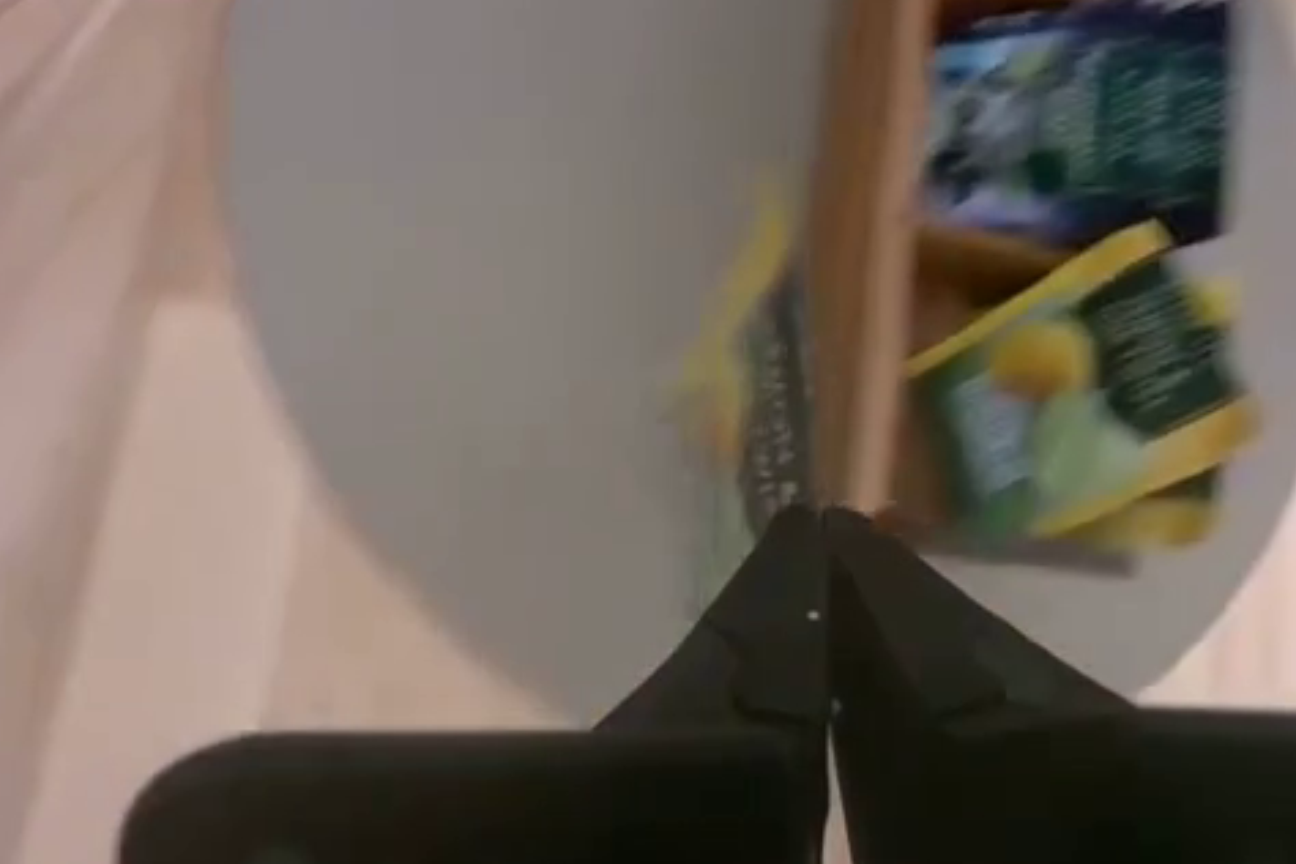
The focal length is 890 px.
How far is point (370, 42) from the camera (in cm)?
23.4
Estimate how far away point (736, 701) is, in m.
0.061
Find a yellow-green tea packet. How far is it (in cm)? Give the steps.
Location: (1086, 406)
Edges: (941, 462), (1210, 327)
Apparent size = √((1210 − 941)² + (462 − 327)²) = 301 px
Real size ≈ 7.0 cm
Depth = focal length × real size ÷ apparent size = 890 × 7.0 ÷ 301 = 20.7 cm
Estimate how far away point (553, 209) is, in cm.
24.5
